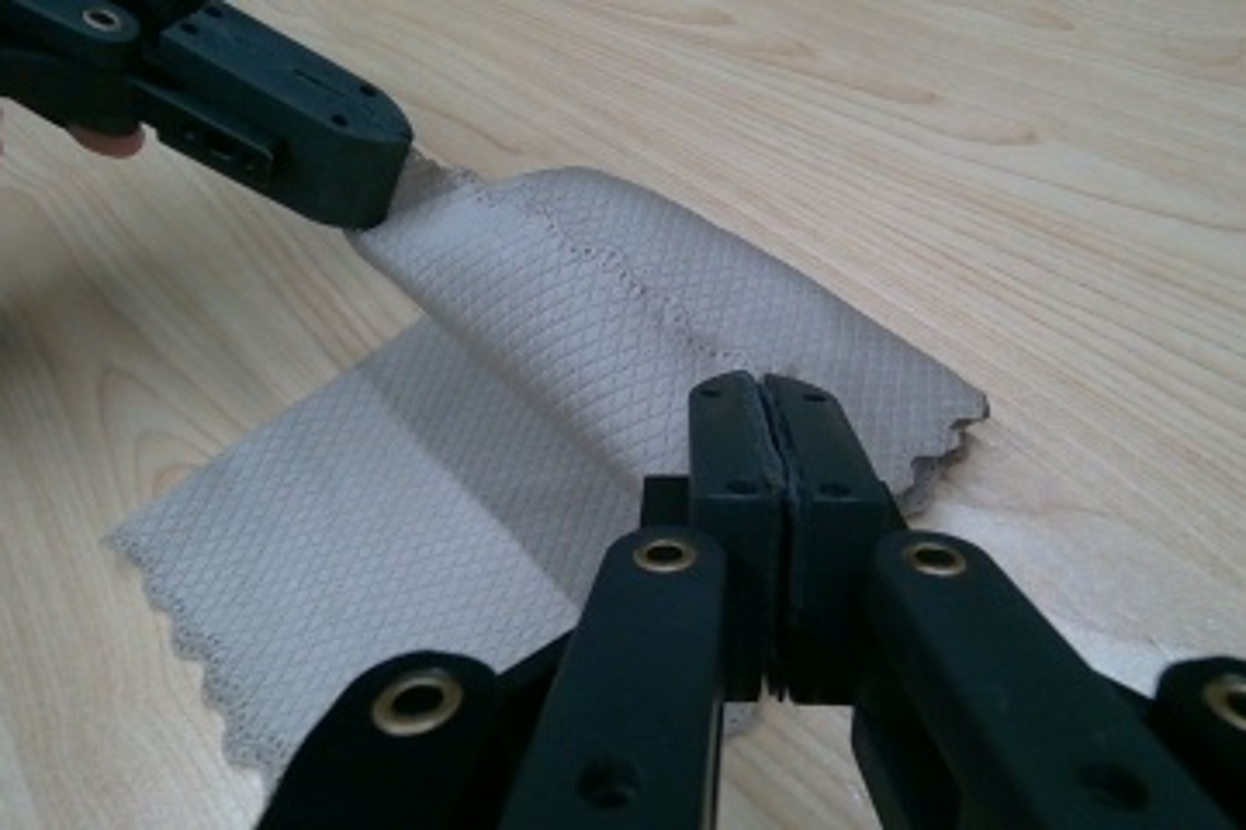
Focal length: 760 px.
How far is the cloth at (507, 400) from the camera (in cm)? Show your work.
True size ≈ 15.6 cm
Opposite edges: (133, 558), (803, 276)
Size in the image = sqrt((803 - 133)^2 + (558 - 276)^2) = 727 px
Depth = focal length * true size / size in the image = 760 * 15.6 / 727 = 16.3 cm
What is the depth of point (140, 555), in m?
0.164
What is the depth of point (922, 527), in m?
0.147
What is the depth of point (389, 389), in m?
0.184
